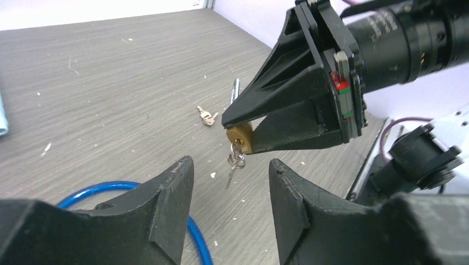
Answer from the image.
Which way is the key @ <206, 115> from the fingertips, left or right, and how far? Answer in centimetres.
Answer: left 5.3
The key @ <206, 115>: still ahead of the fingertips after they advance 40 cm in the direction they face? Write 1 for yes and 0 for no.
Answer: 0
